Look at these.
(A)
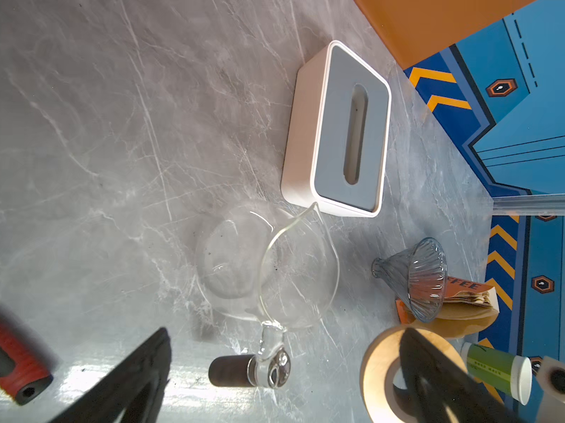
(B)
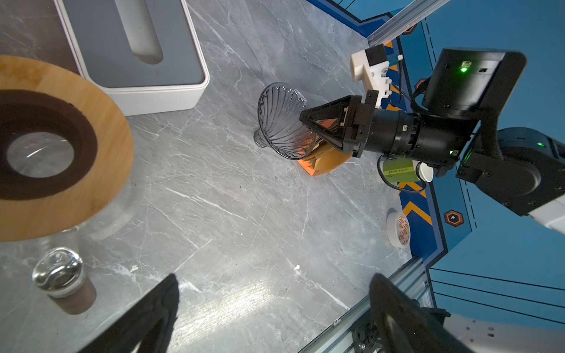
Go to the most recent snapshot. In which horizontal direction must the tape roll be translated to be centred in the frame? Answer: Right.
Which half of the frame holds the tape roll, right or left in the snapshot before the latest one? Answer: Right.
